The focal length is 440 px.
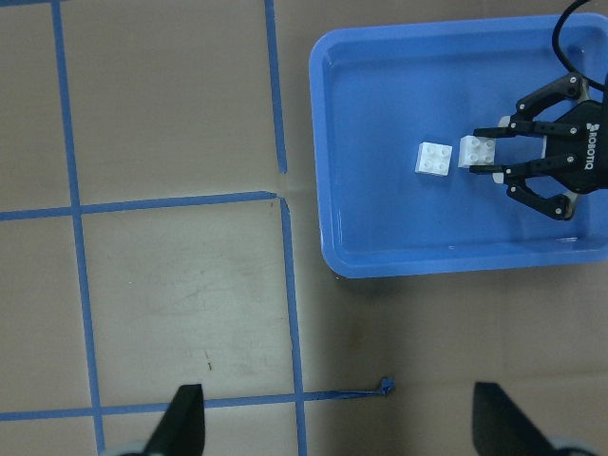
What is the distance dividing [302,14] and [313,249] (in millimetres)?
265

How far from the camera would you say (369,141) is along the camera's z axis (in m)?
0.499

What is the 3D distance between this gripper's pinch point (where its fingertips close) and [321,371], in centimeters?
37.3

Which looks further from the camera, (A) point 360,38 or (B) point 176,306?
(B) point 176,306

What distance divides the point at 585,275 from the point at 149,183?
514 mm

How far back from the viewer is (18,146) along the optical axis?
1.661 feet

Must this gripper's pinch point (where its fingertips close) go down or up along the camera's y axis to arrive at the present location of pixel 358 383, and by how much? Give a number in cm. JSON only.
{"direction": "down", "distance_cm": 12.5}

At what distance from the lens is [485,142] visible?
1.538 feet

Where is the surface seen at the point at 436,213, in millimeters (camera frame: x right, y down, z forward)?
(147, -16, 503)

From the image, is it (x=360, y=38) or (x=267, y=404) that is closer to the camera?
(x=360, y=38)

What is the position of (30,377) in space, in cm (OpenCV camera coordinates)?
(-33.0, 17.9, 52.1)

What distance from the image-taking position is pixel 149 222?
50.9 cm

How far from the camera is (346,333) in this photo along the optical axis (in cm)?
51.3

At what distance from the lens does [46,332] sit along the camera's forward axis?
51.8cm

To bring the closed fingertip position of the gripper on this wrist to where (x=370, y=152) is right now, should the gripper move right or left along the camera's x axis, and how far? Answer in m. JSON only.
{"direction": "right", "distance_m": 0.060}

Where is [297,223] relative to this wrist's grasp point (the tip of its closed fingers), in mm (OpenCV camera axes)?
(-24, -63, 347)

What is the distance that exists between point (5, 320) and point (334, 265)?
15.58 inches

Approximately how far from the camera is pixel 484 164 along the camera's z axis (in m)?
0.474

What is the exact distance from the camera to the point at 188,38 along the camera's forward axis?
498 millimetres

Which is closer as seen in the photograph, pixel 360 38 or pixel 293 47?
pixel 360 38

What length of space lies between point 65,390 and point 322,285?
1.088ft

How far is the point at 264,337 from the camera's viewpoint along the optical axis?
1.690 ft

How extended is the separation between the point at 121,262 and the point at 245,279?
14.7 cm

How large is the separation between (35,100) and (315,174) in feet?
1.100

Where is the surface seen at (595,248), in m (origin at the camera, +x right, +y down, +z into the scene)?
(0.308, 0.023, 0.470)
